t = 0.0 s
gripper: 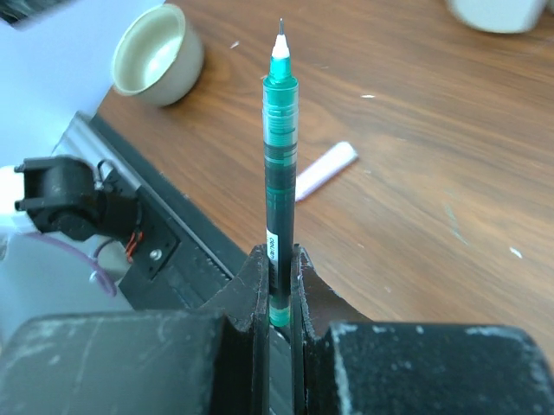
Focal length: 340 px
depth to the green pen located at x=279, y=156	9.8 centimeters
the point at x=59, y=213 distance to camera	37.2 centimeters
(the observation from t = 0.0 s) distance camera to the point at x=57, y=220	37.3 centimeters
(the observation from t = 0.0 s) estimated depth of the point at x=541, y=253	27.3 centimeters
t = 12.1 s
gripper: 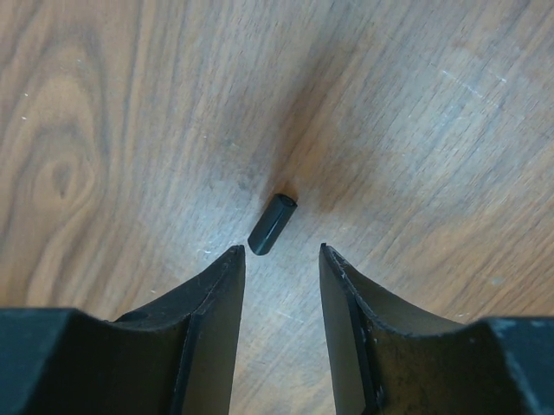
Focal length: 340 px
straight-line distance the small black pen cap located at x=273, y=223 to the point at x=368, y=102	6.8 centimeters
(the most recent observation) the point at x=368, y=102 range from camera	14.4 centimeters
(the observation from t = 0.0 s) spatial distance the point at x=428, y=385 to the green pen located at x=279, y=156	7.6 centimeters
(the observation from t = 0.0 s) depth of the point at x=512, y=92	31.0 centimeters
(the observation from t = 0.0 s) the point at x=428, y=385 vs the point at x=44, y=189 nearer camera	The point at x=428, y=385
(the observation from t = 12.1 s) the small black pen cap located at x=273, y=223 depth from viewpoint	16.1 centimeters
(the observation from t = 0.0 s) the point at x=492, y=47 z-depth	32.7 centimeters
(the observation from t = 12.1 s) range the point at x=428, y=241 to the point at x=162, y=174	13.5 centimeters
